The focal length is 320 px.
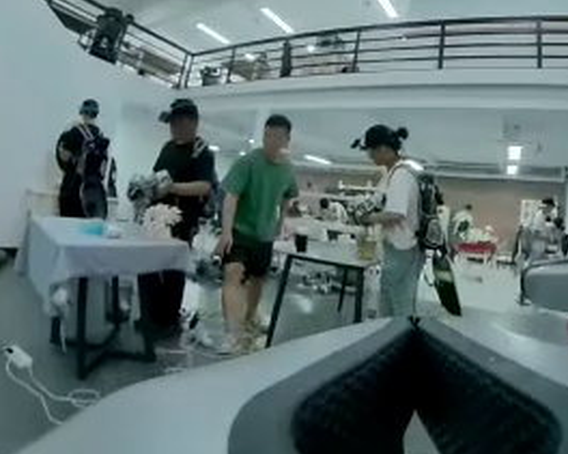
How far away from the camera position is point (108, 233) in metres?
1.956

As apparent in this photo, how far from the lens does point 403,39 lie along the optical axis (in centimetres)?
422.4

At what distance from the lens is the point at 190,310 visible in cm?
326.0

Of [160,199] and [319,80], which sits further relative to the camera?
[319,80]

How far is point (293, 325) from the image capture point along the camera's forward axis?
3111 mm

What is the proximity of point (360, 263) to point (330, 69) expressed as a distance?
14.033 feet

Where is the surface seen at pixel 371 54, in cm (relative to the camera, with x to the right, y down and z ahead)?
(126.8, -276.3, 464.0)

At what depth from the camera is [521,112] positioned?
3202 mm

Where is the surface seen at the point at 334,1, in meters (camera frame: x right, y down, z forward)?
(0.865, -5.287, 6.551)

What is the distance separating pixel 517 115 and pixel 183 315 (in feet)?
14.579

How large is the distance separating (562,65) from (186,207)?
4636mm

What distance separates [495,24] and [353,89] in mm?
2333

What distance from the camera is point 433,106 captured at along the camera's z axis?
12.428ft

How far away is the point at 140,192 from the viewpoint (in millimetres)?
2332

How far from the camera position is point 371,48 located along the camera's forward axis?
461.7 cm

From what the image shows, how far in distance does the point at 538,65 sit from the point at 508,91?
0.658m

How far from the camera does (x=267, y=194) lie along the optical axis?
2.608 m

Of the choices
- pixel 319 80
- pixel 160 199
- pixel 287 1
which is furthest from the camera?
pixel 287 1

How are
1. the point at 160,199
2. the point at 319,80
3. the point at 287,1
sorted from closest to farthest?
the point at 160,199 < the point at 319,80 < the point at 287,1

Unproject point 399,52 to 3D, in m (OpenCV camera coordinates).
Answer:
(1.636, -2.672, 4.297)

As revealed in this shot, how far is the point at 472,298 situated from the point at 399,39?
4.067m
